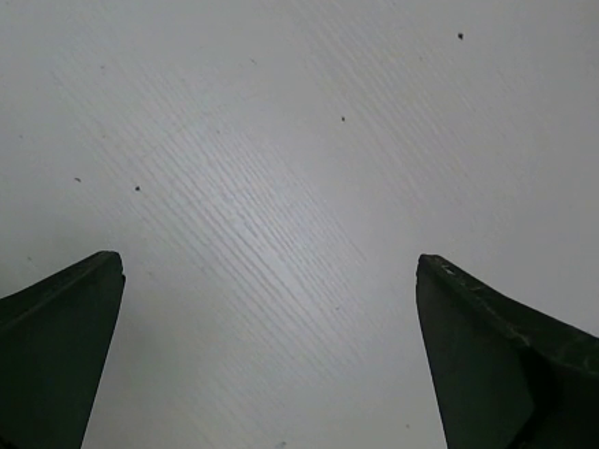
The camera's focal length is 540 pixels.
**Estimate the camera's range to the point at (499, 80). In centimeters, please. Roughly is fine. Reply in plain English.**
The depth of the point at (499, 80) is 35 cm.

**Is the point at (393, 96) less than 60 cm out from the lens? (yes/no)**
yes

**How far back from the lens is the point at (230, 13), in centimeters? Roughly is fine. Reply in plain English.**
The point at (230, 13) lies at roughly 28 cm from the camera.

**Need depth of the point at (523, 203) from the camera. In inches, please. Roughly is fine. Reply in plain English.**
The point at (523, 203) is at a depth of 14 in.

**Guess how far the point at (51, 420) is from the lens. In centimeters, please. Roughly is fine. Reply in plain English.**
The point at (51, 420) lies at roughly 11 cm from the camera.

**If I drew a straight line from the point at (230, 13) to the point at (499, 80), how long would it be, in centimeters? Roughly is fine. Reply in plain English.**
Going straight from the point at (230, 13) to the point at (499, 80) covers 18 cm.

